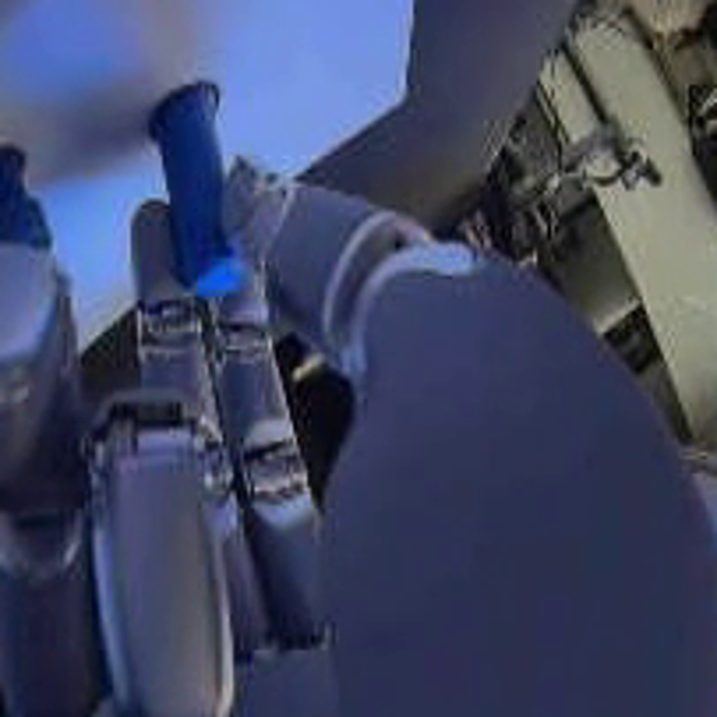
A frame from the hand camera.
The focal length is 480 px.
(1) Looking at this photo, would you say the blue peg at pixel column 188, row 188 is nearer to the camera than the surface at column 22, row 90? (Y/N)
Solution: N
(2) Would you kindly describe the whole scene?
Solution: A grey robotic hand with jointed fingers and a large smooth thumb base fills much of the view, holding a blue peg-like object between its fingertips. Part of another blue object is visible at the left edge, and a pale, bluish surface lies behind the hand. On the right, the background is cluttered, with a light-coloured beam and other equipment.
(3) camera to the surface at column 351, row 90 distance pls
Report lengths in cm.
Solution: 18.0 centimeters
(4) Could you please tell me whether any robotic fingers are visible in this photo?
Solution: Yes, they are.
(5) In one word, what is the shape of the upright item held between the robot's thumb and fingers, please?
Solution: Cylindrical
